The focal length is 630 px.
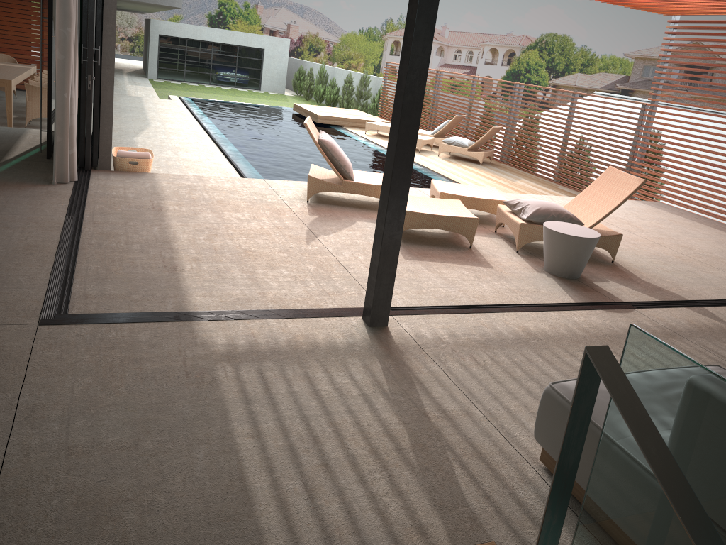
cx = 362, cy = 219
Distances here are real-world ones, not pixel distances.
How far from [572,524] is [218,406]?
1507 mm

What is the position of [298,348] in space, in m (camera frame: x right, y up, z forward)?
(-0.35, -0.69, 3.37)

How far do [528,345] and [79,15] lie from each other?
5.30 meters

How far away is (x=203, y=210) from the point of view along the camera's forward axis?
19.0 feet

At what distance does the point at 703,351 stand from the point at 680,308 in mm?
843

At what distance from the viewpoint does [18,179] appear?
5.87 m

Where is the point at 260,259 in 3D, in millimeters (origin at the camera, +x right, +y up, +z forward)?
(-770, -297, 4709)

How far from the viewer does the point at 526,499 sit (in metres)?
2.42

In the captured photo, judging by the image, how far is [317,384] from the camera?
3.04 metres

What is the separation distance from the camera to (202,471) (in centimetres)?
232

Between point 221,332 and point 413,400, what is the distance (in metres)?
1.13

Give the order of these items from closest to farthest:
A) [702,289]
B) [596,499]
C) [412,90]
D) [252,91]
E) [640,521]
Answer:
[640,521], [596,499], [412,90], [702,289], [252,91]

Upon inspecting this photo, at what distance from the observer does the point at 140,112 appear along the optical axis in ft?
44.7

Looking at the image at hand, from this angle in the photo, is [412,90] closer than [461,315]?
Yes

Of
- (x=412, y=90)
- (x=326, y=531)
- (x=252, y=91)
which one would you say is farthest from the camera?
(x=252, y=91)

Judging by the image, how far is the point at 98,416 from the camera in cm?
256

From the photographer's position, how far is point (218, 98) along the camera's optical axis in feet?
82.3

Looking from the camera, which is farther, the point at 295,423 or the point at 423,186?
the point at 423,186

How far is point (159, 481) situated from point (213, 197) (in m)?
4.27

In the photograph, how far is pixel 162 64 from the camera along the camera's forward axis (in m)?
30.5

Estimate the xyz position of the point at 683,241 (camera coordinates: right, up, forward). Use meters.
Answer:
(3.72, -0.25, 7.27)

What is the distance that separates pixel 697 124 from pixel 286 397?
8476mm
